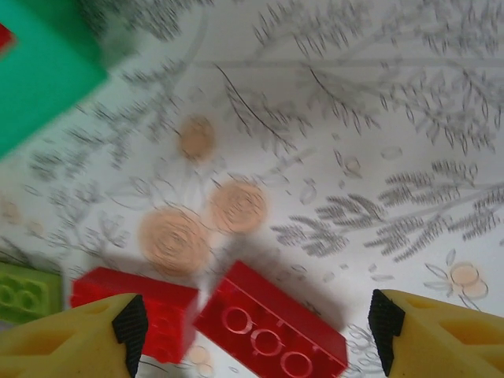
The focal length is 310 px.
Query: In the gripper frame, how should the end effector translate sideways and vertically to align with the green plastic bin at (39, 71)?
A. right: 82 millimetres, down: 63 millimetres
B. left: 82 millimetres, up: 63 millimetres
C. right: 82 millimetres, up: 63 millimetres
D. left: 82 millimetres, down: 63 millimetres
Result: B.
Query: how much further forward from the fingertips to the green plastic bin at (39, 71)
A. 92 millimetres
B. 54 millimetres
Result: B.
